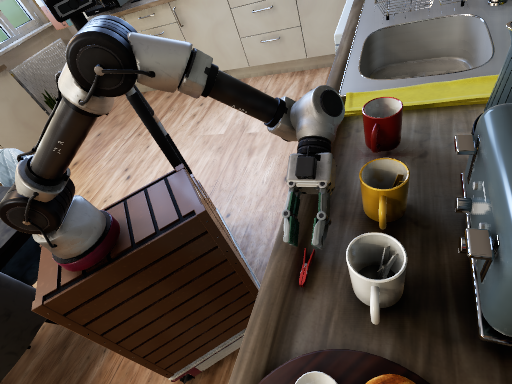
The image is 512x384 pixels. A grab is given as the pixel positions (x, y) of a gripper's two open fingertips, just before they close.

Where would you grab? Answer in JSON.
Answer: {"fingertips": [[351, 285], [410, 262]]}

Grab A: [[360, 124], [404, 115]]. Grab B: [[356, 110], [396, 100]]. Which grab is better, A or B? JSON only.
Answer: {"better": "A", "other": "slips"}

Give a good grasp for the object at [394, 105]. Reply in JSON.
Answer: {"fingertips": [[362, 128], [405, 116]]}

